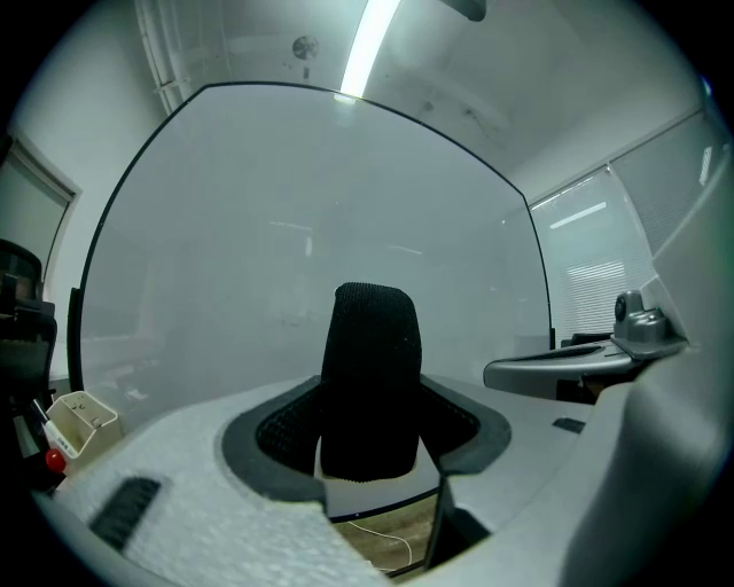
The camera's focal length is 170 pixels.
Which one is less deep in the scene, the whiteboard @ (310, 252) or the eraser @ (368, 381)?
eraser
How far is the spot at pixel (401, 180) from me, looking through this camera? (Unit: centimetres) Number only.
27.2
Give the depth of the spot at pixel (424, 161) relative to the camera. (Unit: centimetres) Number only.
31.0
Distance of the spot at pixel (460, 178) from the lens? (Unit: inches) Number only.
13.6
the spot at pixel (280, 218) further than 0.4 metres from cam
Nope.
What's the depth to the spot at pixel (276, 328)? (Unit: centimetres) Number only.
17.2
